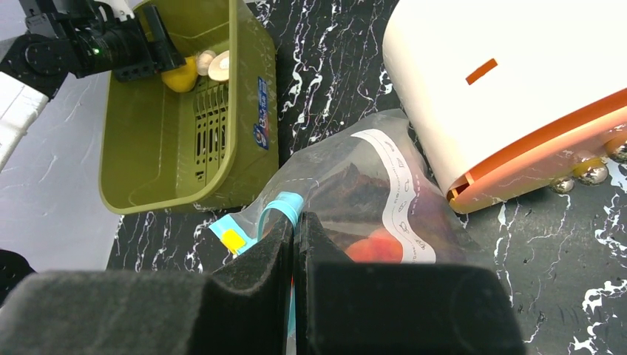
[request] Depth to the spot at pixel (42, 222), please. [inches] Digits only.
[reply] 25.5
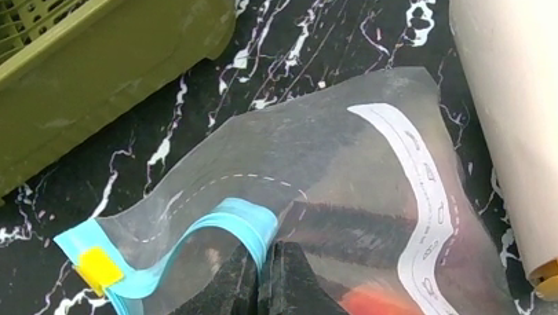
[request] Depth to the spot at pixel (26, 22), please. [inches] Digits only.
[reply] 23.4
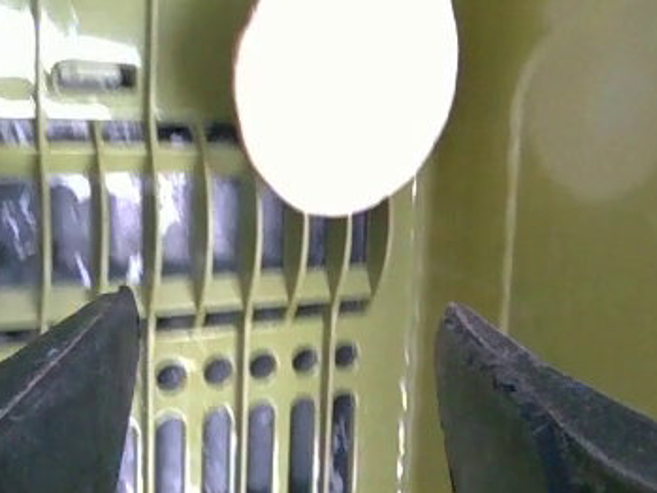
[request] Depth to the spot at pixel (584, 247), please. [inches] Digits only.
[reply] 9.2
